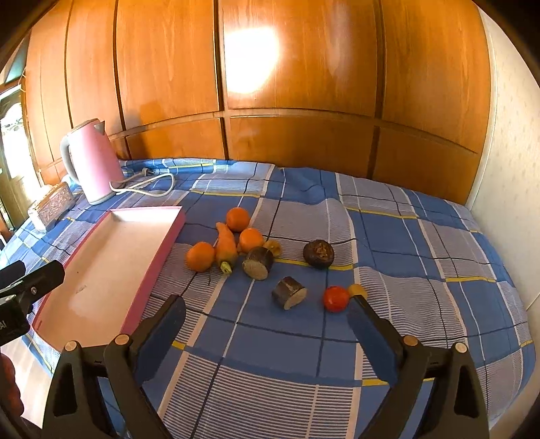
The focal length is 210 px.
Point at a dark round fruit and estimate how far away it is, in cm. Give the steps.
Position in the image: (318, 253)
Opposite edges: (302, 254), (334, 254)
Size in pixels = 334 − 302 = 32 px
Real size ≈ 4.3 cm
Distance from the camera = focal length × real size / size in pixels = 210 × 4.3 / 32 = 28.2 cm
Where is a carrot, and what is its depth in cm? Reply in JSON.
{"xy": [225, 246], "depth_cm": 27.7}
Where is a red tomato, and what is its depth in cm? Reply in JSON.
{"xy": [334, 299], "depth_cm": 21.3}
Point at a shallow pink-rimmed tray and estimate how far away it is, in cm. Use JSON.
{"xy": [168, 233], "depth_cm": 29.3}
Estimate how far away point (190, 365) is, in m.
0.169
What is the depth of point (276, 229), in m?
0.343
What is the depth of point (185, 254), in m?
0.298
